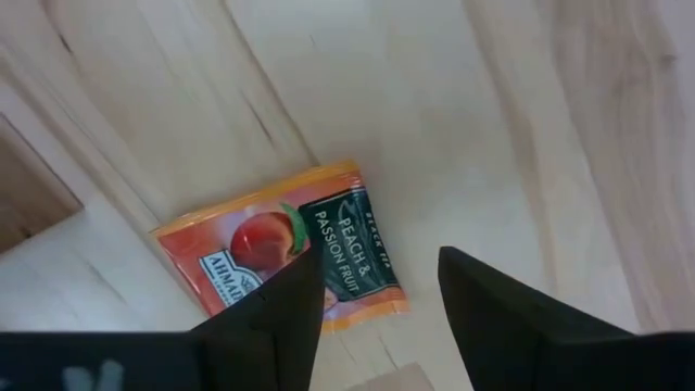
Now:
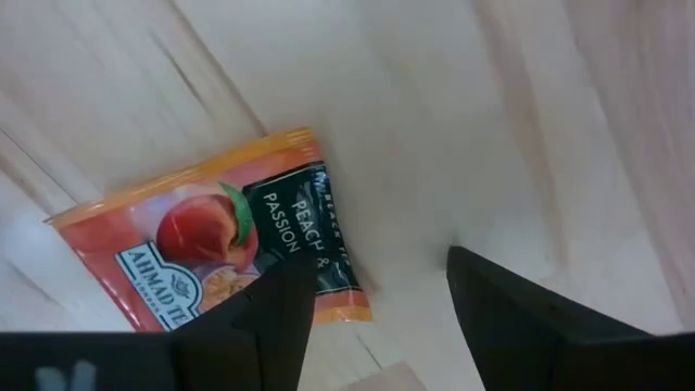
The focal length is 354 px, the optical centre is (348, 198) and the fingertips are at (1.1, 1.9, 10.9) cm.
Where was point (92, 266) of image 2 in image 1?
[181, 268]
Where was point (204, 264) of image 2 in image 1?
[267, 268]
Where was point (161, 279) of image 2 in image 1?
[233, 279]
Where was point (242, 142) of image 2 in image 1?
[299, 171]
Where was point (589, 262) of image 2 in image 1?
[574, 283]
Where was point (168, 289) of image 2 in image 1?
[239, 287]
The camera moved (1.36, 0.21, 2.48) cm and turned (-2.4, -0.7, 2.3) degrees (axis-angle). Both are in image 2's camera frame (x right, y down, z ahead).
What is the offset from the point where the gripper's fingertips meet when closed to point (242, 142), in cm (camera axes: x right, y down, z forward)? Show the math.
Same point in image 1: (299, 171)
Lens distortion: small
Corrected for the turn = (299, 171) rotated by (2.4, 0.7, -2.3) degrees = (302, 158)
Parallax in x = 302 - 242 = 60 px
Pixels from centre = 302 - 348 = -46 px
Depth = (focal length · move right - pixels from centre · move ahead) / parallax = (354 · 1.36 - (-46) · 2.48) / 60 = (481.44 - (-114.08)) / 60 = 595.52 / 60 = 9.9 cm
Right of the camera = (x - centre x) · depth / focal length = (242 - 348) · 9.9 / 354 = -3.0 cm
Down from the camera = (y - centre y) · depth / focal length = (142 - 198) · 9.9 / 354 = -1.6 cm
From the fingertips = (right, down, depth) - fingertips = (-3.0, -1.6, 9.9) - (1.1, 1.9, 10.9) = (-4.1, -3.5, -1.0) cm
Between the fingers? no
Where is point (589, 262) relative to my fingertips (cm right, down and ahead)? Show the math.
Same point in image 1: (574, 283)
Lens distortion: small
Corrected for the turn = (574, 283) rotated by (2.4, 0.7, -2.3) degrees = (581, 259)
Parallax in x = 581 - 589 = -8 px, too small to triangulate
Depth ≈ 11.0 cm
Right of the camera = (x - centre x) · depth / focal length = (589 - 348) · 11.0 / 354 = 7.5 cm
Down from the camera = (y - centre y) · depth / focal length = (262 - 198) · 11.0 / 354 = 2.0 cm
From the fingertips = (right, down, depth) - fingertips = (7.5, 2.0, 11.0) - (1.1, 1.9, 10.9) = (6.4, 0.1, 0.1) cm
Between the fingers? no
